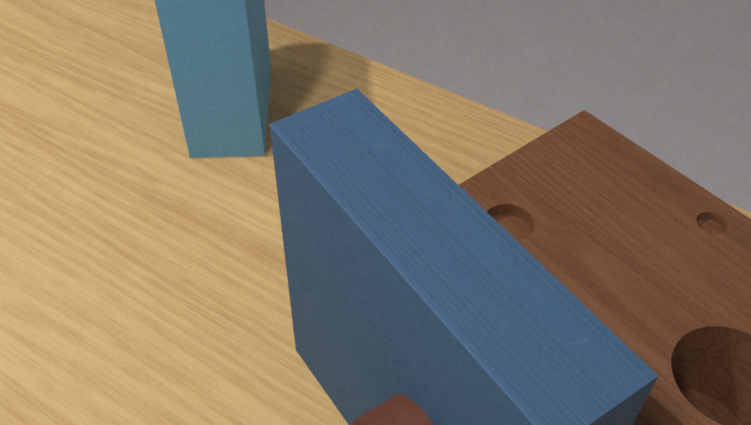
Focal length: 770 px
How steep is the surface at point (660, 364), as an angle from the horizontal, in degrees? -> 0°.
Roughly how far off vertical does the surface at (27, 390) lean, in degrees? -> 90°.
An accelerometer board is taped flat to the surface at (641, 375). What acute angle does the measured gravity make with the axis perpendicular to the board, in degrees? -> 0°.
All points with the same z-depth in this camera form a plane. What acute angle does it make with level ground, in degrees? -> 43°.
